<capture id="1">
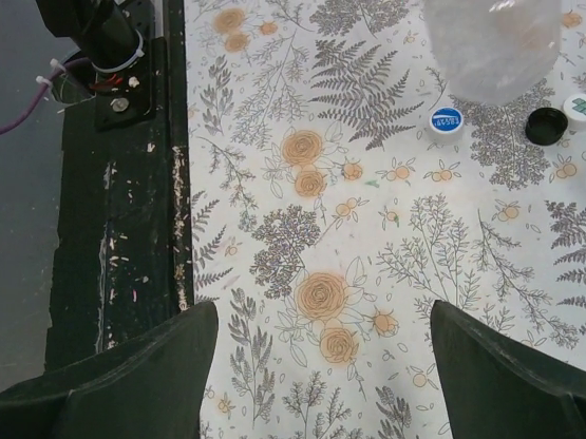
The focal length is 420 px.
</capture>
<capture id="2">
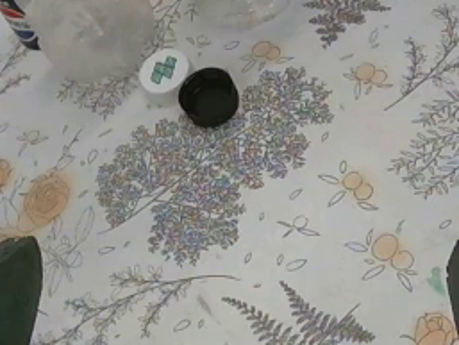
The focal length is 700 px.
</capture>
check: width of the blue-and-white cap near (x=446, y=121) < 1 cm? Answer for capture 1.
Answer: No.
